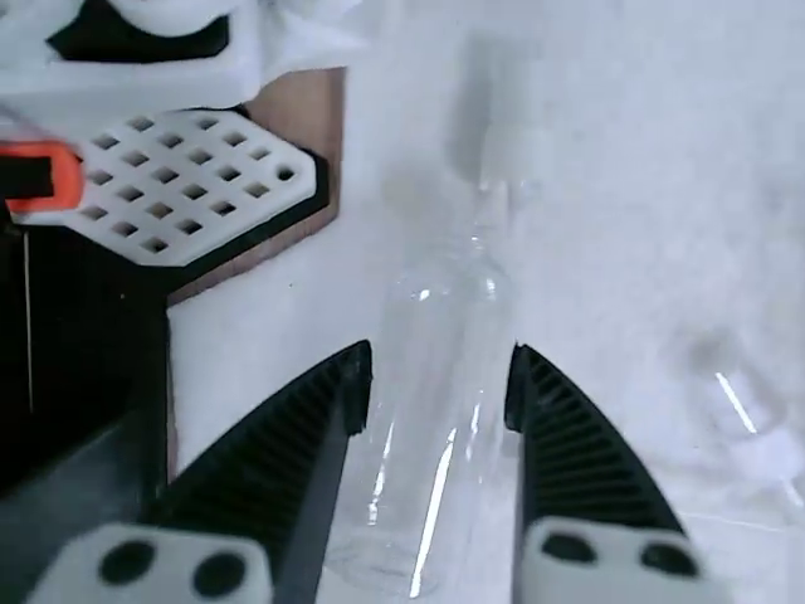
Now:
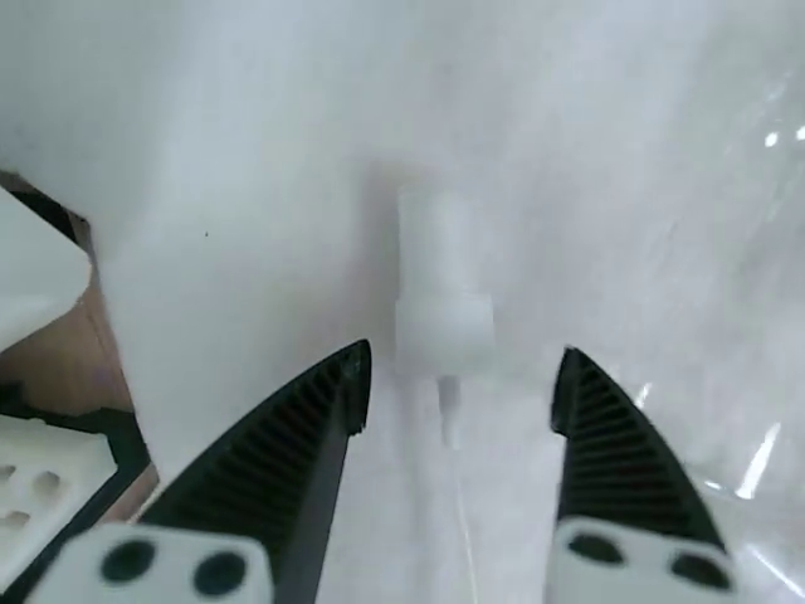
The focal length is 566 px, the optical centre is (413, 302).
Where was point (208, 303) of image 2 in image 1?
[416, 117]
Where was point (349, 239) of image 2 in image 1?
[523, 108]
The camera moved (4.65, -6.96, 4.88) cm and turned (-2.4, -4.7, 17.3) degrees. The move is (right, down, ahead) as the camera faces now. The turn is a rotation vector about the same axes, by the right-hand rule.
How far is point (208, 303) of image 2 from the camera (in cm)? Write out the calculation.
In image 1: (416, 117)
Lens distortion: small
Corrected for the turn = (416, 117) rotated by (2.4, 4.7, -17.3) degrees = (403, 91)
Parallax in y = 91 - 303 = -212 px
Pixels from centre = 91 - 302 = -211 px
Depth = (focal length × move down - pixels from centre × move ahead) / parallax = (566 × (-6.96) - (-211) × 4.88) / (-212) = (-3939.36 - (-1029.68)) / (-212) = -2909.68 / (-212) = 13.7 cm
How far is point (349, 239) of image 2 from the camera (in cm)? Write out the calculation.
In image 1: (523, 108)
Lens distortion: small
Corrected for the turn = (523, 108) rotated by (2.4, 4.7, -17.3) degrees = (505, 46)
Parallax in y = 46 - 239 = -193 px
Pixels from centre = 46 - 302 = -256 px
Depth = (focal length × move down - pixels from centre × move ahead) / parallax = (566 × (-6.96) - (-256) × 4.88) / (-193) = (-3939.36 - (-1249.28)) / (-193) = -2690.08 / (-193) = 13.9 cm
